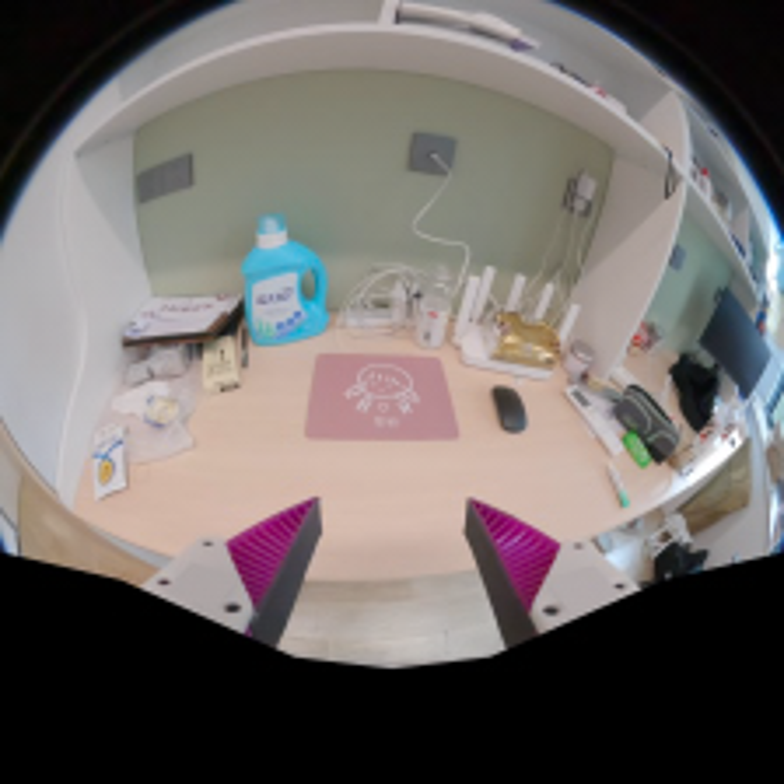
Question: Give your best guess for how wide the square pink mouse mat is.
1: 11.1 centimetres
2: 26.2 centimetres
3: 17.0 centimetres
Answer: 2

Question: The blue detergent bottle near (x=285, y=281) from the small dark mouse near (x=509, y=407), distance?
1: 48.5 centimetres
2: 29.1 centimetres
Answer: 1

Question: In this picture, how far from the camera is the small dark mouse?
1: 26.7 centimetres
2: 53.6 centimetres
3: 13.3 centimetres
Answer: 2

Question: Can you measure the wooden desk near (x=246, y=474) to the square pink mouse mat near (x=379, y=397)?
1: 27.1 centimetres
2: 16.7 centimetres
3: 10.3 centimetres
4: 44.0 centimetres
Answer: 1

